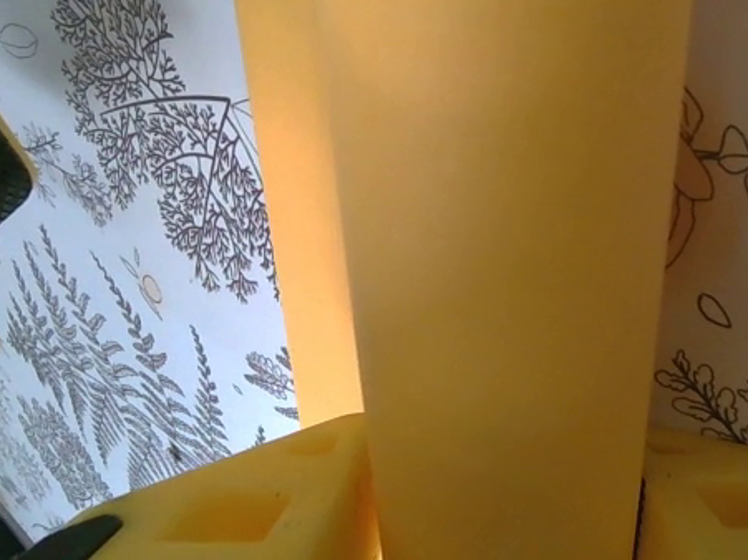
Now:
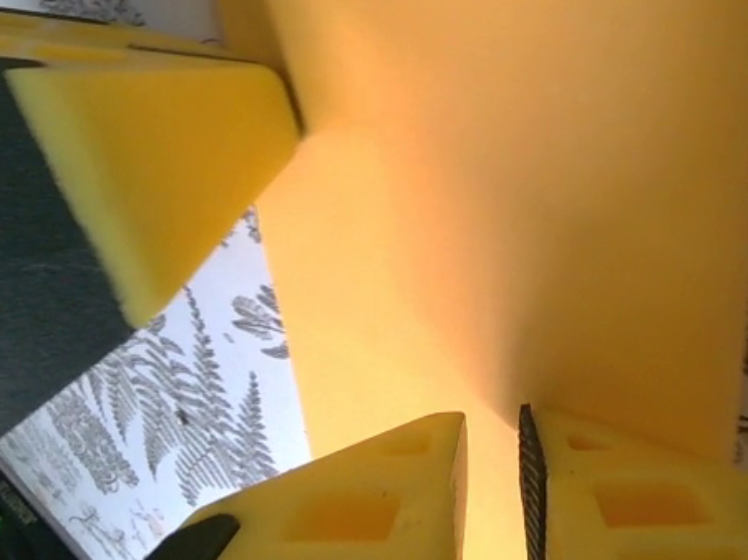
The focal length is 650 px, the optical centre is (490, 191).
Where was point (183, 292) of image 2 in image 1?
[190, 335]
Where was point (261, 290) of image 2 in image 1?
[281, 352]
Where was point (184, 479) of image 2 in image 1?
hidden
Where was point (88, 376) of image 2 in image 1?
[70, 395]
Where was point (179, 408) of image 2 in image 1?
[173, 445]
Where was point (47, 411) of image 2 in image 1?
[18, 419]
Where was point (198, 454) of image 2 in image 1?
hidden
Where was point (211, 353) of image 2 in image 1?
[215, 400]
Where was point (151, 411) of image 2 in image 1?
[140, 442]
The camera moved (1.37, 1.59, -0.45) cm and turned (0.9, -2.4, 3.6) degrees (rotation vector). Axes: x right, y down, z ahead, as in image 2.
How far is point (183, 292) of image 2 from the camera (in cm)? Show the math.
Same point in image 1: (190, 335)
Lens distortion: small
Corrected for the turn = (190, 335) rotated by (-0.9, 2.4, -3.6) degrees = (231, 361)
Shift in y = 361 - 292 = 69 px
Pixels from centre = 361 - 191 = 170 px
Depth = (focal length * move down - pixels from centre * move ahead) / shift = (650 * 1.59 - 170 * (-0.45)) / 69 = (1033.5 - (-76.5)) / 69 = 1110 / 69 = 16.1 cm
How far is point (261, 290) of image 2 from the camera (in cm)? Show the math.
Same point in image 1: (281, 352)
Lens distortion: small
Corrected for the turn = (281, 352) rotated by (-0.9, 2.4, -3.6) degrees = (321, 373)
Shift in y = 373 - 290 = 83 px
Pixels from centre = 373 - 191 = 182 px
Depth = (focal length * move down - pixels from centre * move ahead) / shift = (650 * 1.59 - 182 * (-0.45)) / 83 = (1033.5 - (-81.9)) / 83 = 1115.4 / 83 = 13.4 cm
